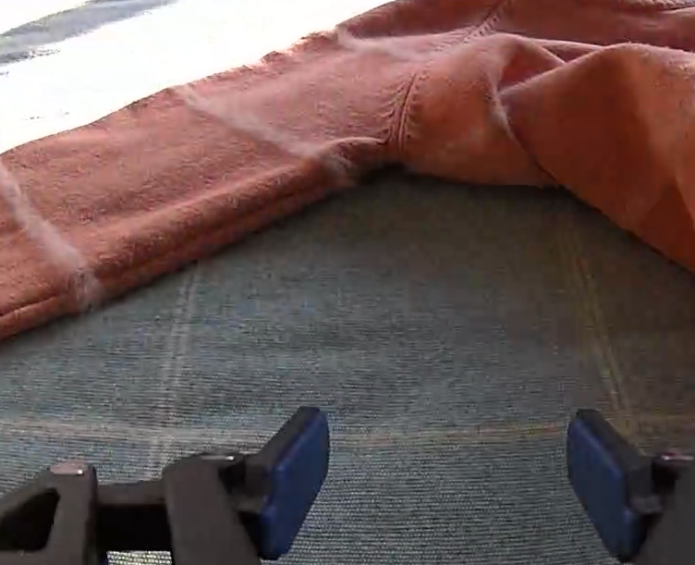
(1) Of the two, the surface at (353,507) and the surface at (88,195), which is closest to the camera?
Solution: That would be the surface at (353,507).
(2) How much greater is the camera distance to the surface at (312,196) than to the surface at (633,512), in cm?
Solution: The surface at (312,196) sits 21.1 cm further back.
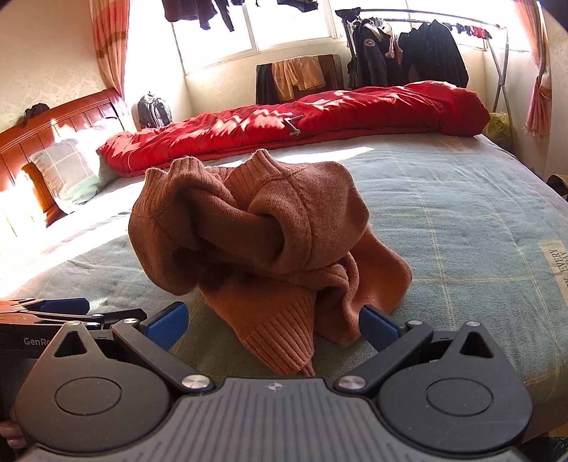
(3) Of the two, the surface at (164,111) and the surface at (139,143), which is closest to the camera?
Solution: That would be the surface at (139,143).
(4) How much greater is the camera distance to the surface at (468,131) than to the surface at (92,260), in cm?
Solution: The surface at (468,131) sits 18.3 cm further back.
